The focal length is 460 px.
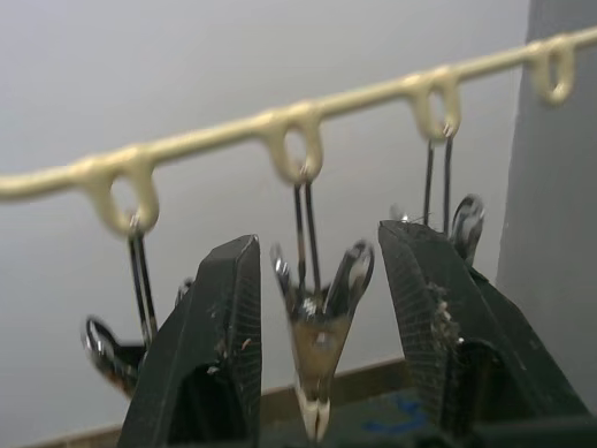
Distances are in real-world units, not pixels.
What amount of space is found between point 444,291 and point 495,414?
0.062 feet

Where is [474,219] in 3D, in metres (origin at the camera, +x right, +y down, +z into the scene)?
(0.060, -0.002, 0.157)

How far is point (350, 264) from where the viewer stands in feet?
0.444

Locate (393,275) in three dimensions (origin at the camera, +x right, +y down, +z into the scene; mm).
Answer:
(20, 11, 95)

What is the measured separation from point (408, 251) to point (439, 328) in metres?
0.019

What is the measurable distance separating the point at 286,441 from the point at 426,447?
1.7 centimetres

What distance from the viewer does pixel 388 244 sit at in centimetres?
10.1

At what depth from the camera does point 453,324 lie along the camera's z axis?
0.068m

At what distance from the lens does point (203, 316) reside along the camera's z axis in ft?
0.243

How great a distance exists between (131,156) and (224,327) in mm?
40

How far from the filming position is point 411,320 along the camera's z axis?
0.267ft

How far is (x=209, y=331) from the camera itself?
0.071 m

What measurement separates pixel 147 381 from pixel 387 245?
0.188 feet

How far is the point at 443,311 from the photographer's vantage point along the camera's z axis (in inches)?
2.77

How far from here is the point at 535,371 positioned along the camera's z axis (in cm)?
6.4

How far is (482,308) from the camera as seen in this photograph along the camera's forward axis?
0.071m

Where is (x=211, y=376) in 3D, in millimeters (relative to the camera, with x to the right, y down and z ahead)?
(-13, 22, 67)
